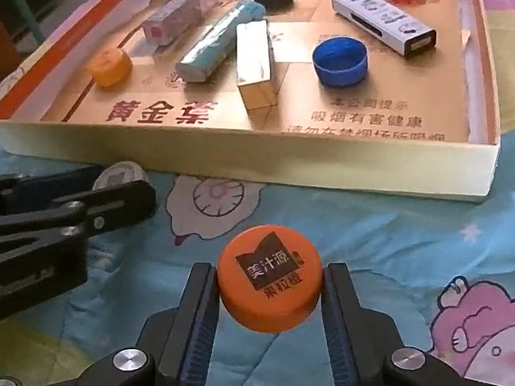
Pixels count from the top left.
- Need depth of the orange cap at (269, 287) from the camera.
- about 115 millimeters
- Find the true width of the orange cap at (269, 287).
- about 28 millimeters
